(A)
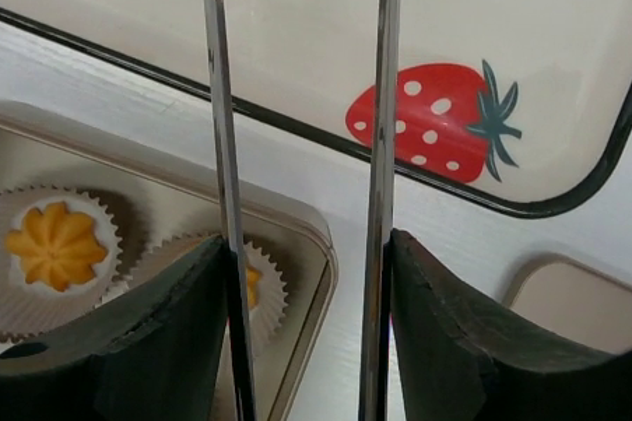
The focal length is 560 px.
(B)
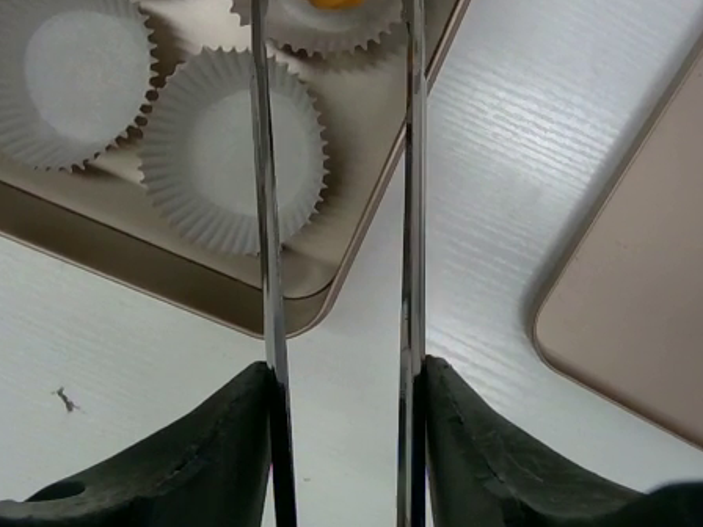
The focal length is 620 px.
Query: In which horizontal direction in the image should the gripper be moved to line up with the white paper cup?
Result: left
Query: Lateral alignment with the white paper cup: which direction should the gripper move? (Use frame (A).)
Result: left
